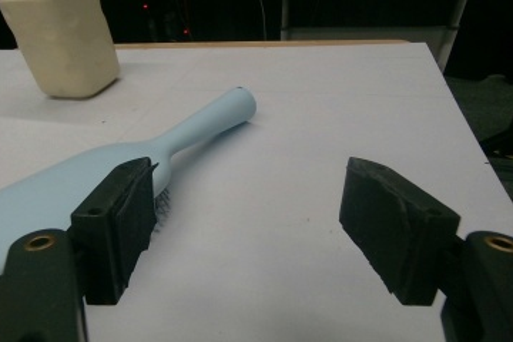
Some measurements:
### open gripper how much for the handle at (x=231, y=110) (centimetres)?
2.2

